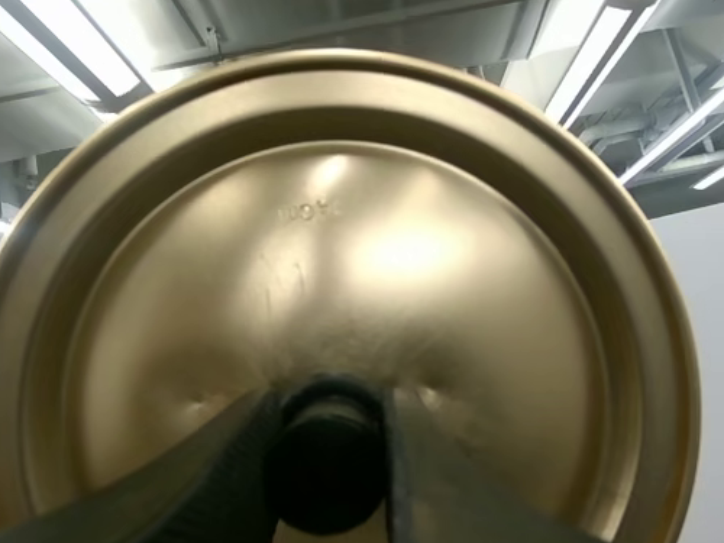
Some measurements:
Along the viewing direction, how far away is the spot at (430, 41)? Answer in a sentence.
Looking through the camera, the spot at (430, 41) is about 83.2 in away.
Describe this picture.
A round, gold-coloured metal lid with a black knob fills most of the view, with gripper fingers around the knob and bright strip lights and pipes on the ceiling behind it.
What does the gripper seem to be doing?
Holding up a gold-coloured lid
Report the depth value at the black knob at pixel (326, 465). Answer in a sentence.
The black knob at pixel (326, 465) has a depth from the camera of 4.4 in.
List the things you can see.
round gold metal lid, black knob, gripper fingers, ceiling lights, ceiling pipes, white panel
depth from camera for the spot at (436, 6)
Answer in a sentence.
Along the camera's viewing axis, the spot at (436, 6) is 76.9 in out.
